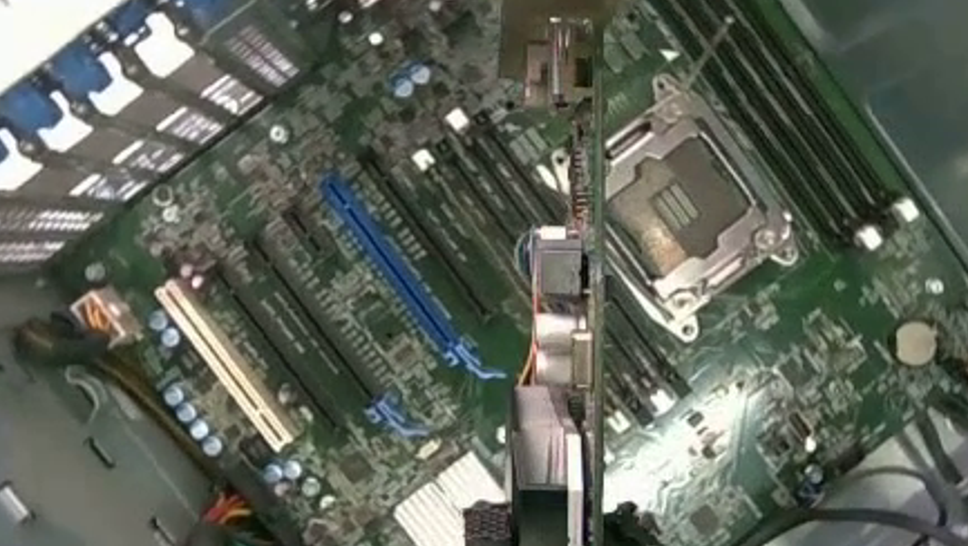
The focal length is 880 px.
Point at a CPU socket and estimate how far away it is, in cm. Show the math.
Location: (700, 218)
Edges: (619, 133), (734, 281)
Apparent size = sqrt((734 - 619)^2 + (281 - 133)^2) = 187 px
Actual size ≈ 8.3 cm
Distance from the camera = focal length * actual size / apparent size = 880 * 8.3 / 187 = 39.1 cm
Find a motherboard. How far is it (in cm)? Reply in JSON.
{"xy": [323, 280], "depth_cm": 38.6}
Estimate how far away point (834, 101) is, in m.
0.393
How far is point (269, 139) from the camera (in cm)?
38.5
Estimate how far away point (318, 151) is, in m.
0.385
